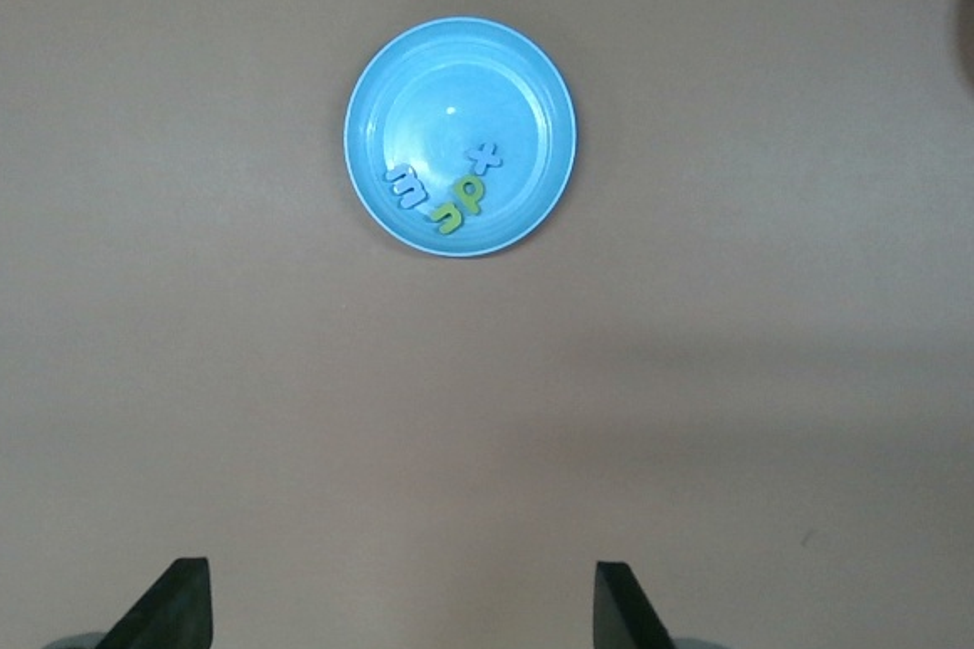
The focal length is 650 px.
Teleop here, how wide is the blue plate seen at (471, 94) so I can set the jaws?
Roughly 20.2 cm.
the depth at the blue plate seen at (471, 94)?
The depth is 57.2 cm.
